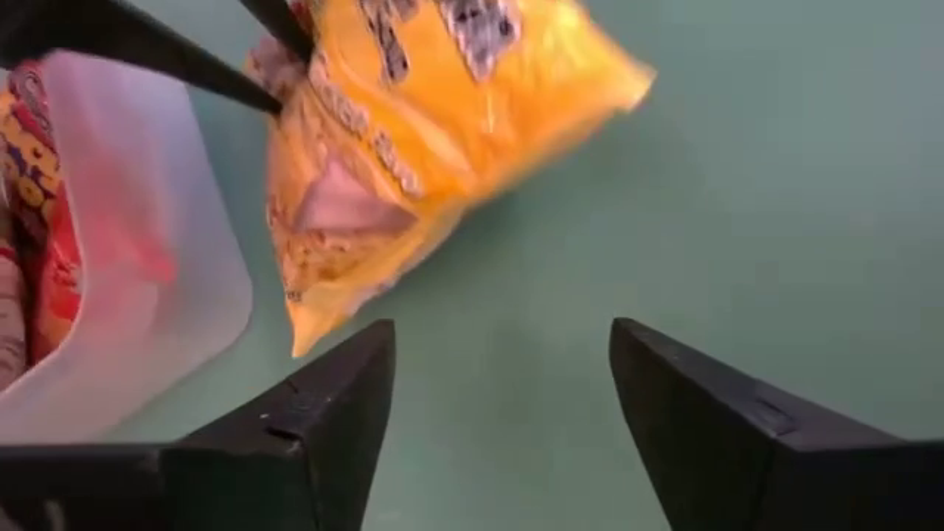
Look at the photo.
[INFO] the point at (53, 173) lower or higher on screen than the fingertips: higher
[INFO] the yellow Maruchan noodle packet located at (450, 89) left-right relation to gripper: left
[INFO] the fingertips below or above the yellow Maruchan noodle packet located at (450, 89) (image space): below
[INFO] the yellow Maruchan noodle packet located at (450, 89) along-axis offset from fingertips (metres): 0.021
